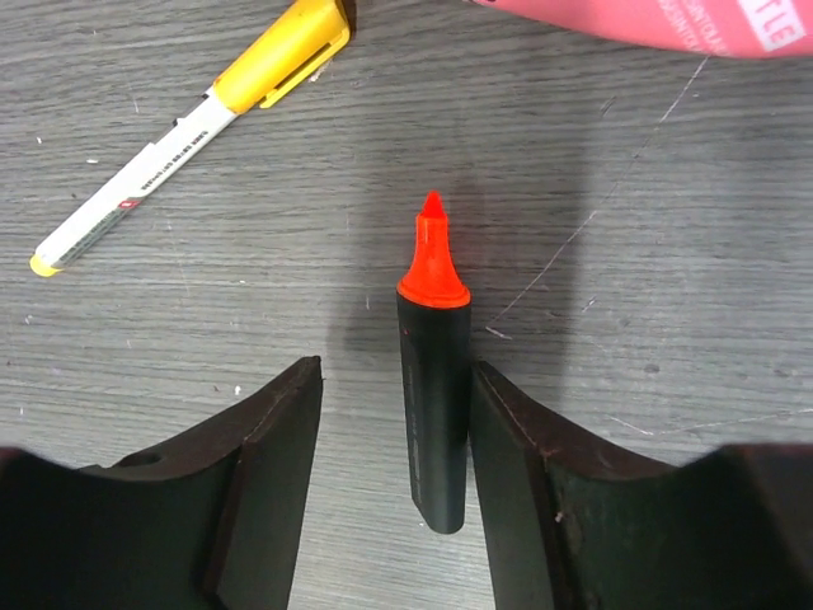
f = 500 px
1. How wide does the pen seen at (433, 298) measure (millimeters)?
18 millimeters
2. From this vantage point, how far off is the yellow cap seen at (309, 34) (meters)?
0.123 meters
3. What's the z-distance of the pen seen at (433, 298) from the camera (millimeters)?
123 millimeters
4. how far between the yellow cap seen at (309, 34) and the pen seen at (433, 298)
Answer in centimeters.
7.2 centimeters
